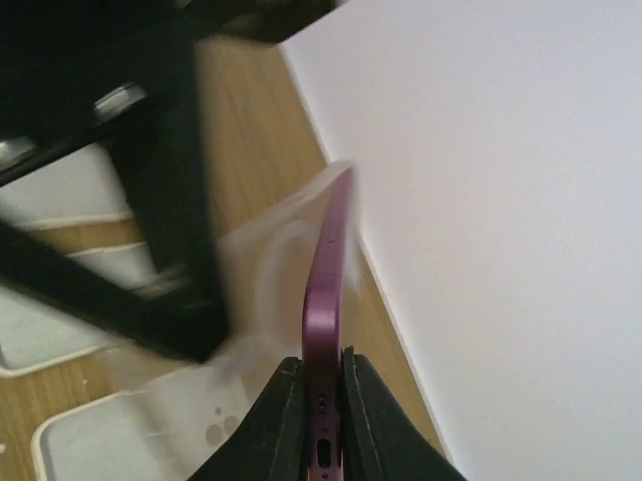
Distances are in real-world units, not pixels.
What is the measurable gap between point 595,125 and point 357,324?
342mm

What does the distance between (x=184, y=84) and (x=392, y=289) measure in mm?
531

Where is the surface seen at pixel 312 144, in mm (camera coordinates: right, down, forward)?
(-15, -145, 586)

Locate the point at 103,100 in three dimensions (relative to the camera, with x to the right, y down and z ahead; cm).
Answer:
(-4.1, -2.6, 7.2)

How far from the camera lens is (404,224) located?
0.560 m

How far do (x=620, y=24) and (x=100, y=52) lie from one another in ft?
1.594

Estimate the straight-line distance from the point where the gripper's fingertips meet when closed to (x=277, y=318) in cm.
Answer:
32.0

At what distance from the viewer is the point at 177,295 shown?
0.097 m

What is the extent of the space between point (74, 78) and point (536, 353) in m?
0.526

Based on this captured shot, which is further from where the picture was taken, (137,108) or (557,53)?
(557,53)

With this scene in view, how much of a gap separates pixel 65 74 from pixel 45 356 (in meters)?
0.264

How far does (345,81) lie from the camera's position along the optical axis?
594mm

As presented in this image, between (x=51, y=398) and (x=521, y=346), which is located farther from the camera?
(x=521, y=346)

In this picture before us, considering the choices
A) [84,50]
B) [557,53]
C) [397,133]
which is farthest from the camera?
[397,133]

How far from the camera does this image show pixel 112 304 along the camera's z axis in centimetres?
8.1

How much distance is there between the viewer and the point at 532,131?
441 millimetres

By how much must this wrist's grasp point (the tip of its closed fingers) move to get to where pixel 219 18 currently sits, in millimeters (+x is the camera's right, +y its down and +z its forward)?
(-31, -98, 18)

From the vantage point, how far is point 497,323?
494 mm

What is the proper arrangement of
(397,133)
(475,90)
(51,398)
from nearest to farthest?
1. (51,398)
2. (475,90)
3. (397,133)

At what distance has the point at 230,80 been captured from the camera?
0.511m

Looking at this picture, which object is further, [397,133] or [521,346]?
[397,133]

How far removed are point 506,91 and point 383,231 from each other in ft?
0.789

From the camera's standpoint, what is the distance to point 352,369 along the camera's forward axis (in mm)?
81

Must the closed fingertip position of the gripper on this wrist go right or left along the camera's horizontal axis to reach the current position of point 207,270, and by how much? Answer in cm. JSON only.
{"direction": "left", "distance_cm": 2.9}

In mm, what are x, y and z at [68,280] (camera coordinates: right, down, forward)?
(-48, 7, 73)

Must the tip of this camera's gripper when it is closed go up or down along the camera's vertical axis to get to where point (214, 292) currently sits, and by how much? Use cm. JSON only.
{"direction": "up", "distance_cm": 2.0}

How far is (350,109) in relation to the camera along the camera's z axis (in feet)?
1.947
